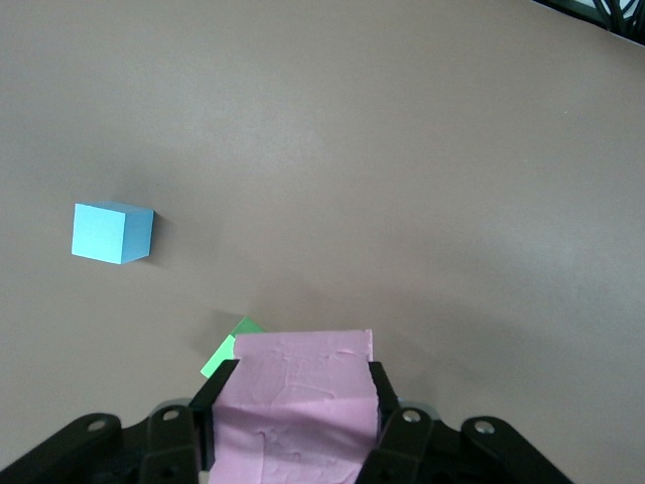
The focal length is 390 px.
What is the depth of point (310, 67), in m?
0.44
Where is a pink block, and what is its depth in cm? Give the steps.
Pixel: (296, 407)
Endpoints: (214, 406), (377, 406)
Span in pixels = 377 - 214 = 163 px
True span ~ 5.4 cm
Distance from the camera = focal length * true span / span in pixels = 390 * 5.4 / 163 = 12.9 cm
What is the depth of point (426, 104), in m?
0.44
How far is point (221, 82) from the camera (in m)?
0.45
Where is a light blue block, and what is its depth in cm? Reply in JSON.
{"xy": [113, 231], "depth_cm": 42.9}
